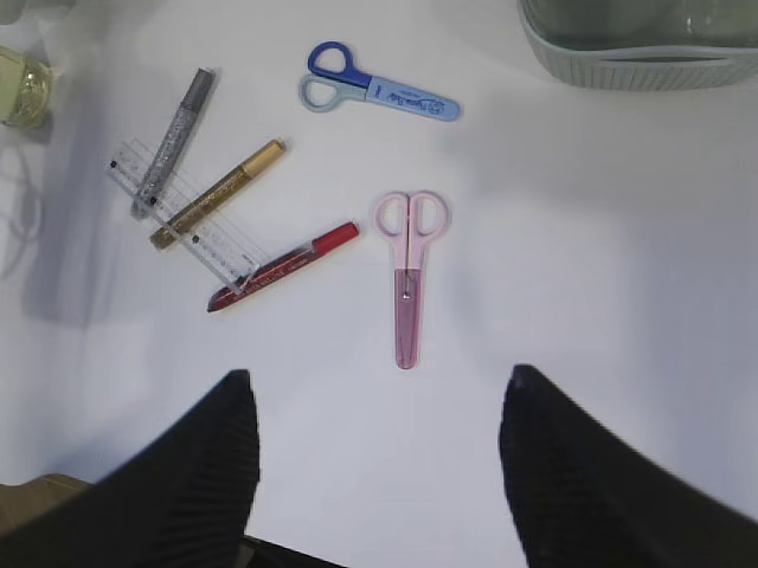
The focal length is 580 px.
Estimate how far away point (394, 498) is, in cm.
40.2
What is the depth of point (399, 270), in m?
0.408
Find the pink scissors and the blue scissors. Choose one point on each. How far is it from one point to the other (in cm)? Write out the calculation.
Pink scissors: pixel (409, 241), depth: about 40.7 cm
Blue scissors: pixel (351, 83), depth: about 42.8 cm
Offset in the image plane: about 12.5 cm
Depth offset = 42.8 - 40.7 = 2.1 cm
Distance = sqrt(offset in the image plane^2 + depth offset^2) = sqrt(12.5^2 + 2.1^2) = 12.7 cm
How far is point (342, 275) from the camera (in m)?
0.424
